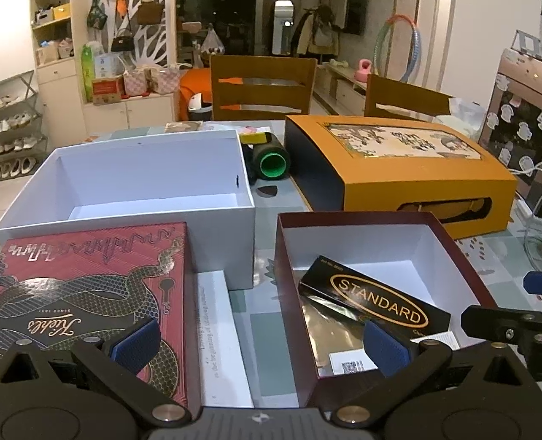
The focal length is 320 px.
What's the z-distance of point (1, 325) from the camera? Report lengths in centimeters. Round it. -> 16 cm.
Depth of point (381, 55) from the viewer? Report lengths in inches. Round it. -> 116 in.
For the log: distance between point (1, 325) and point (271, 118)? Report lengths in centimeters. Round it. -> 117 cm.
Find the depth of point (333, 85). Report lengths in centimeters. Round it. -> 364 cm.
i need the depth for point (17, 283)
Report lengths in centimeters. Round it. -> 19 cm.
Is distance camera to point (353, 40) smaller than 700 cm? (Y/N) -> Y.
